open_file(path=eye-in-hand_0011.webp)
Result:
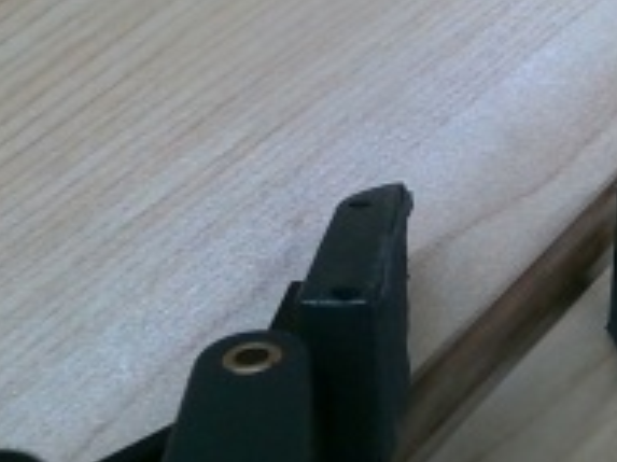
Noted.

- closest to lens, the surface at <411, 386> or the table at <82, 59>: the surface at <411, 386>
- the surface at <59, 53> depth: 13.6 centimeters
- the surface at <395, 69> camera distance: 12.3 centimeters
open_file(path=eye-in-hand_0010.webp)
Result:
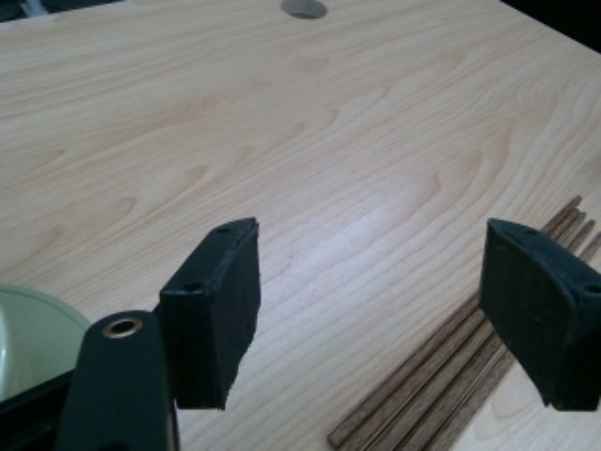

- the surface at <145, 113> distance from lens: 30.3 centimeters
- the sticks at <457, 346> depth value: 20.9 centimeters
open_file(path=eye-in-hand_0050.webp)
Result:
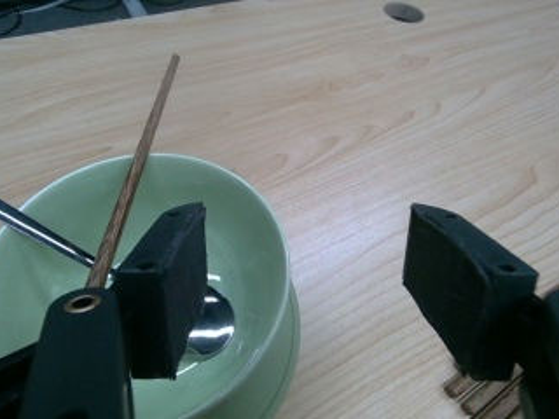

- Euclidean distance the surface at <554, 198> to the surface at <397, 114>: 13.8 centimeters
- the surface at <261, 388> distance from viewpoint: 18.7 centimeters
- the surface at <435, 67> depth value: 39.3 centimeters
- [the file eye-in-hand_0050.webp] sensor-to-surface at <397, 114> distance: 33.8 centimeters
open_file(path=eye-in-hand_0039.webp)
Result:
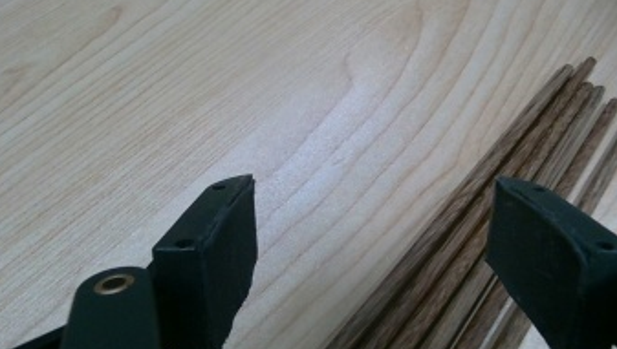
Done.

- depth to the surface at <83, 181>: 14.9 centimeters
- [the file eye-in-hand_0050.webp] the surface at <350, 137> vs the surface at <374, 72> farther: the surface at <374, 72>
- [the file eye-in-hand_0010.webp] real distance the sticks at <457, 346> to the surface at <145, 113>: 26.0 centimeters
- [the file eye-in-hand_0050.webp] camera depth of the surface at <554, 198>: 29.7 centimeters
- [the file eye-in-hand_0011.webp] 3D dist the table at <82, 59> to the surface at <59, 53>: 0.5 centimeters
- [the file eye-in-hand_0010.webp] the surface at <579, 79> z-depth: 40.2 centimeters
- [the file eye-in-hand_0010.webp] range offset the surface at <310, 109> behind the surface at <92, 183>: 6.6 centimeters
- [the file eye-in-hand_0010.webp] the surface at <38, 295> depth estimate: 20.8 centimeters
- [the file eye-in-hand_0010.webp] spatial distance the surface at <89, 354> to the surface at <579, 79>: 49.8 centimeters
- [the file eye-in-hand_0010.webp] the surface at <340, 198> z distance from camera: 26.9 centimeters
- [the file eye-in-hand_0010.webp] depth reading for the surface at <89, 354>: 6.3 centimeters
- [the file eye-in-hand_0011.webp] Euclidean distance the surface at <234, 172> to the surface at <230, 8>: 3.4 centimeters
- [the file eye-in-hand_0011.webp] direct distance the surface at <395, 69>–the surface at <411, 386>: 5.5 centimeters
